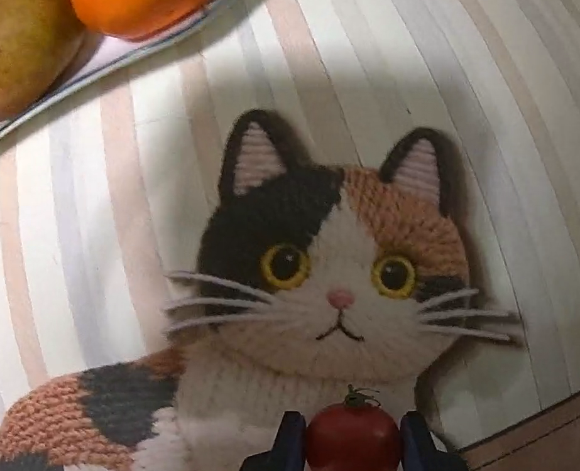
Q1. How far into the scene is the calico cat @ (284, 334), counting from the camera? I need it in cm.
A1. Looks like 13.1 centimetres.

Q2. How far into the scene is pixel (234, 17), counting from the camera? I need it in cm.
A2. Looks like 16.1 centimetres.

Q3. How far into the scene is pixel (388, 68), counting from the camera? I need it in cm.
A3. Looks like 15.3 centimetres.

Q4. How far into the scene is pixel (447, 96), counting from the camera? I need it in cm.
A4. Looks like 15.0 centimetres.

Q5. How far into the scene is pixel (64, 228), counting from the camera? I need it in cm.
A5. Looks like 14.3 centimetres.

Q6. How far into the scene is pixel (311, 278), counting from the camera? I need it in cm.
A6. Looks like 13.4 centimetres.

